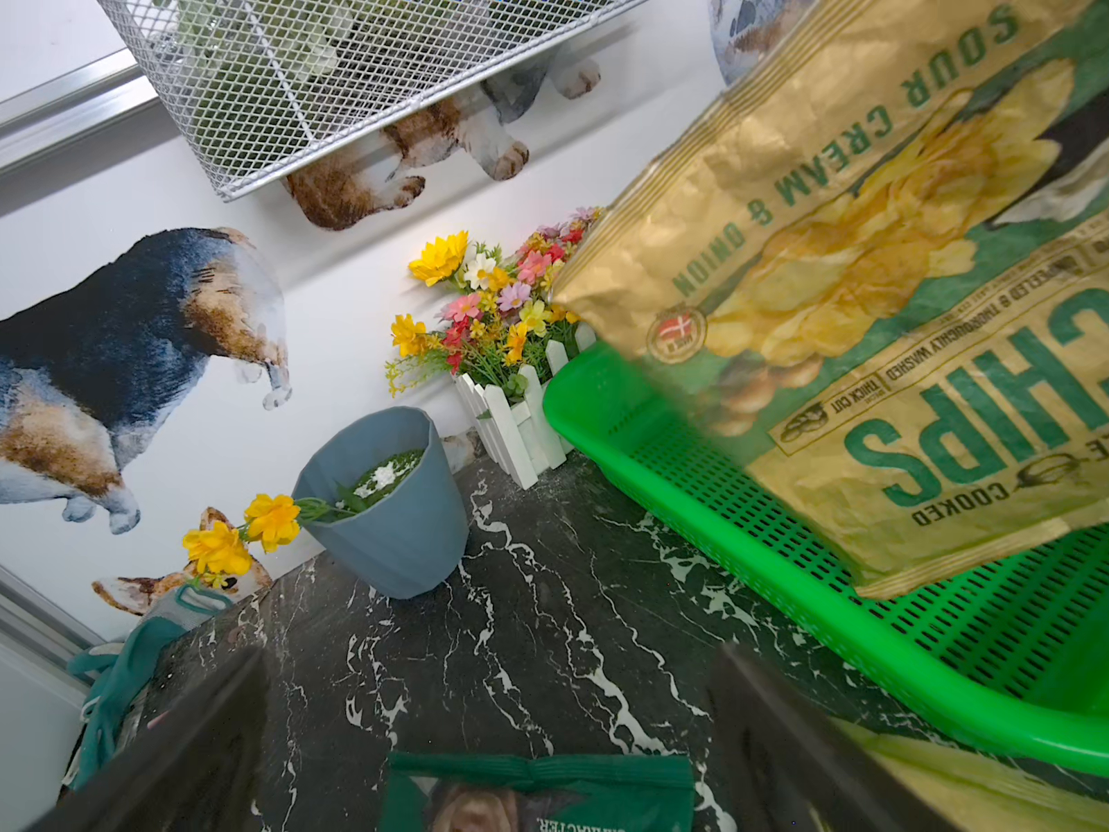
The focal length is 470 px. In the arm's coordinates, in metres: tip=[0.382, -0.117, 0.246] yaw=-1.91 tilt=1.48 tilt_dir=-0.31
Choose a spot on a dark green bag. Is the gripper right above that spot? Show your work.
Dark green bag: at (535, 793)
Spot straight below the gripper: below the picture
Error right in the picture ≈ -0.055 m
Error up in the picture ≈ 0.061 m
Picture right, in the arm's axes = (cos(yaw), sin(yaw)) = (cos(-1.91), sin(-1.91)) = (-0.333, -0.943)
Picture up, in the arm's axes = (-sin(yaw), cos(yaw)) = (0.943, -0.333)
Move = error right × picture right + error up × picture up = -0.055 × (-0.333, -0.943) + 0.061 × (0.943, -0.333) = (0.076, 0.032) m
Goal = tip + move = (0.382, -0.117) + (0.076, 0.032) = (0.458, -0.085) m
Distance to move = √(0.076² + 0.032²) = 0.082 m
Lined up (within 0.02 m)? 0.082 ≥ 0.02, so no
